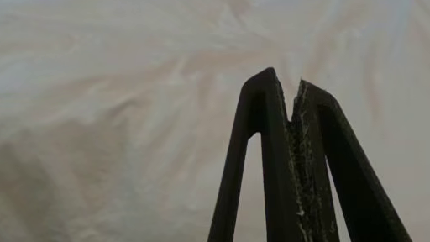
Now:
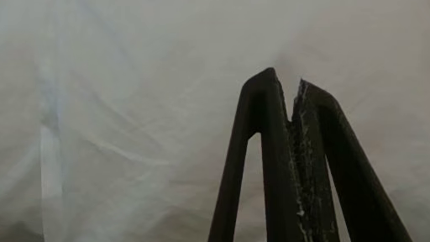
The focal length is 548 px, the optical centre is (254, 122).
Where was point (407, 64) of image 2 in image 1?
out of view
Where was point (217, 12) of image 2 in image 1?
out of view
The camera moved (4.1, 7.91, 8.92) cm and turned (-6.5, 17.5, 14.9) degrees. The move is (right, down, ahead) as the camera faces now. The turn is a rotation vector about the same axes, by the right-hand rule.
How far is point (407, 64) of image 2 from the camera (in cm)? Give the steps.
In image 1: out of view, so can't triangulate
Depth ≈ 33.6 cm
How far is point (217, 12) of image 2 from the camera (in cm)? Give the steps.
In image 1: out of view, so can't triangulate
Depth ≈ 35.5 cm
